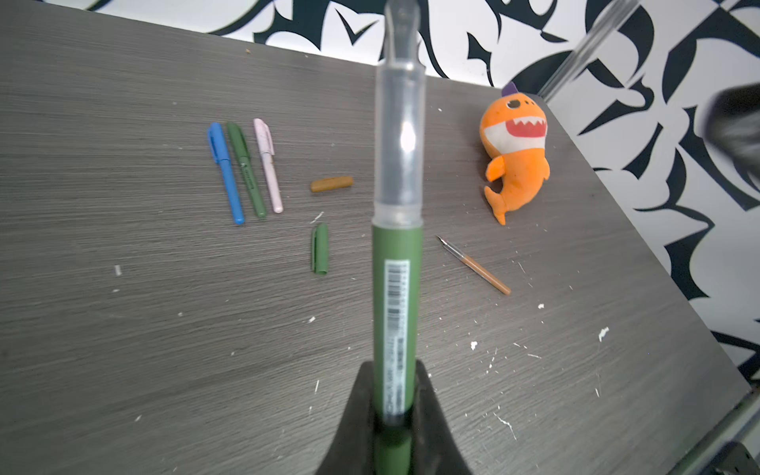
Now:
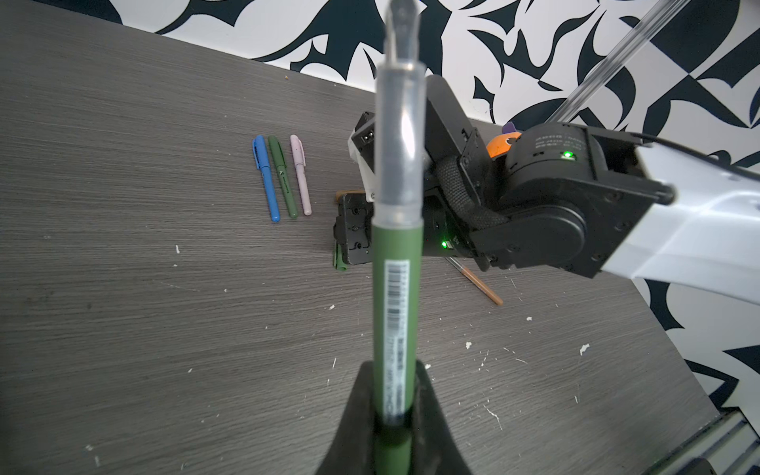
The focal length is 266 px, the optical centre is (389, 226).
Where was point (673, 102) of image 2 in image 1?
[700, 42]
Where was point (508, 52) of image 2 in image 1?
[505, 0]
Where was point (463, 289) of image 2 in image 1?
[465, 280]
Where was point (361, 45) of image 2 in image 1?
[333, 5]
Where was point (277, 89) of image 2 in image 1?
[237, 66]
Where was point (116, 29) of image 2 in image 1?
[36, 8]
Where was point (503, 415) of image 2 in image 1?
[516, 422]
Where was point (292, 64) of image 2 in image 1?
[255, 35]
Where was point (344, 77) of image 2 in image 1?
[318, 46]
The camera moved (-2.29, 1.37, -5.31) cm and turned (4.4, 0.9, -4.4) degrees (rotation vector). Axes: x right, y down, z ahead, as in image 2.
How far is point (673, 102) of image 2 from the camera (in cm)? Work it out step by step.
Same point in image 1: (700, 42)
Lens distortion: small, but non-square pixels can throw off triangulation
Estimated depth ≈ 60.7 cm
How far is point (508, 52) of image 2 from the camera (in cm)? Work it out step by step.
Same point in image 1: (505, 0)
Lens distortion: small, but non-square pixels can throw off triangulation
Estimated depth ≈ 64.3 cm
